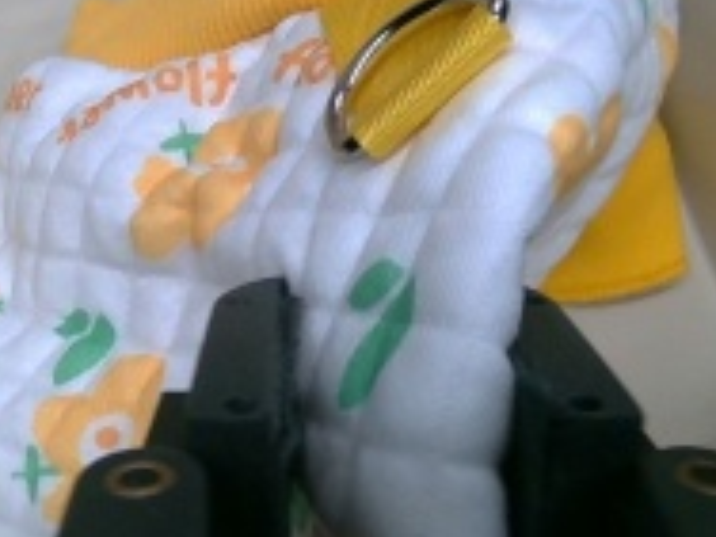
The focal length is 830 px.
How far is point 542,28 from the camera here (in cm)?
9.4

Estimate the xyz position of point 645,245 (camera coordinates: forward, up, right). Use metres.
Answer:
(0.176, 0.005, 0.059)

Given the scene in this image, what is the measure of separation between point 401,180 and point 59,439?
57mm

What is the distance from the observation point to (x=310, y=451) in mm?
91

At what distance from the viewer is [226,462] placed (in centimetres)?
7.5

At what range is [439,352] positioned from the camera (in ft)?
0.280

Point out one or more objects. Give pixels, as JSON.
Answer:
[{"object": "metal D-ring", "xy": [413, 59]}]

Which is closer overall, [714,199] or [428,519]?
[428,519]

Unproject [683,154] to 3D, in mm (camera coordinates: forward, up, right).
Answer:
(183, 24, 69)

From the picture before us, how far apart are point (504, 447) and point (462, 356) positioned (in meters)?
0.011

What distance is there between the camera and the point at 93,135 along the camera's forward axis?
0.130 meters

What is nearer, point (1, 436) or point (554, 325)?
point (554, 325)

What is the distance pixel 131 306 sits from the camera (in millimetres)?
119

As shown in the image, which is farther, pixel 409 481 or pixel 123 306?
pixel 123 306

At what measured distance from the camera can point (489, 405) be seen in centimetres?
8.5

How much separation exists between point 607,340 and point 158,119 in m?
0.107

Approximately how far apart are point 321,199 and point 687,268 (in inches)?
4.46

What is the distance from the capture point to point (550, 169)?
8.8 centimetres
